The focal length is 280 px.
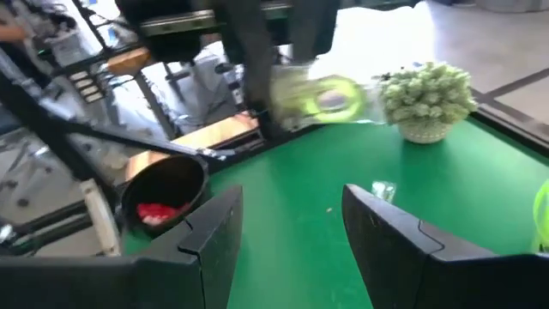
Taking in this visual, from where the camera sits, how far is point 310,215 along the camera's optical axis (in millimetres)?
474

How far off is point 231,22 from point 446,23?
3.369 m

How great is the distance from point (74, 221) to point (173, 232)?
0.667 m

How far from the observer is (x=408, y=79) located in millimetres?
475

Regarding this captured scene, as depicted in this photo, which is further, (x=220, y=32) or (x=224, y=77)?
(x=224, y=77)

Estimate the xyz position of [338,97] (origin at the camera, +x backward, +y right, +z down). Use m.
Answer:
(-0.131, 0.031, -0.026)

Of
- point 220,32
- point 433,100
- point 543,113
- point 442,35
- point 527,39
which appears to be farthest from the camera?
point 442,35

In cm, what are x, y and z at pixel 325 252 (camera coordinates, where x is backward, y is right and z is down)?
(-42.0, 8.0, 15.1)

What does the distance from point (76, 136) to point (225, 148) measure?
0.943ft

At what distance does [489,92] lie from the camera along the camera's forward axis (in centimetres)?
185.8

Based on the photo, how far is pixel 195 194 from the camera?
506 millimetres

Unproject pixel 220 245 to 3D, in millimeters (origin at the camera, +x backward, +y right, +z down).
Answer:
(-75, -14, 25)

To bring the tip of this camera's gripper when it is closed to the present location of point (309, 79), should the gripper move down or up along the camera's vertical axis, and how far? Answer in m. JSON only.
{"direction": "up", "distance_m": 0.055}

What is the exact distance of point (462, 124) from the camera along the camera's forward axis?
0.545 m

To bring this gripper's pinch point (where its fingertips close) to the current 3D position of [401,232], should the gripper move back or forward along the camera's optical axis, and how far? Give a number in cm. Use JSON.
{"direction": "back", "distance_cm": 4.1}

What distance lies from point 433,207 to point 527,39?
270.3 centimetres

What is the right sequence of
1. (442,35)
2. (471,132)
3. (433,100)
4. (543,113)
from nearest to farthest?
(433,100) → (471,132) → (543,113) → (442,35)

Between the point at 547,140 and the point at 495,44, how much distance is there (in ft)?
7.991

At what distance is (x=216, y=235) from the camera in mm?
71

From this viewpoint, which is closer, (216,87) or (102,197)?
(102,197)

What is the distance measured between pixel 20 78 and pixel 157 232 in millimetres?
300

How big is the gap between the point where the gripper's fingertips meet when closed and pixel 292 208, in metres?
0.395

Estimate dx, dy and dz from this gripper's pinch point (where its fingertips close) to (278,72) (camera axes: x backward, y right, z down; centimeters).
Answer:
(-3.8, -0.7, -6.1)

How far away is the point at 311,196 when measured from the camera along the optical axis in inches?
19.80

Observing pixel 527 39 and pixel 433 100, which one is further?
pixel 527 39

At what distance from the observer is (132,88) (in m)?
1.563

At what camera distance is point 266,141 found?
626 millimetres
